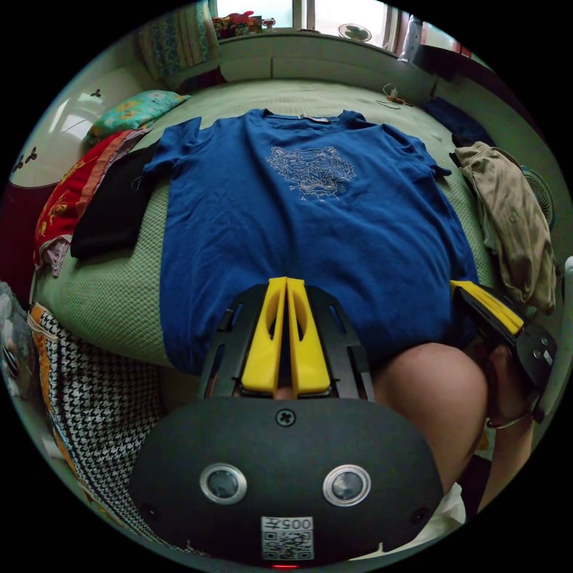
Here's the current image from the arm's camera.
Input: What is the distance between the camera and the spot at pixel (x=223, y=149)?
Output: In this image, the depth of the spot at pixel (x=223, y=149) is roughly 8.4 inches.
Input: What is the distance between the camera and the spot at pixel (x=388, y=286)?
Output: In this image, the depth of the spot at pixel (x=388, y=286) is roughly 6.3 inches.
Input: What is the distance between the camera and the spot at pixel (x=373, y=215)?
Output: In this image, the depth of the spot at pixel (x=373, y=215) is roughly 7.2 inches.
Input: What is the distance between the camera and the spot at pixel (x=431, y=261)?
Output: In this image, the depth of the spot at pixel (x=431, y=261) is roughly 6.5 inches.
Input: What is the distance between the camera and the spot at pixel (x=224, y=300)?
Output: In this image, the depth of the spot at pixel (x=224, y=300) is roughly 6.3 inches.
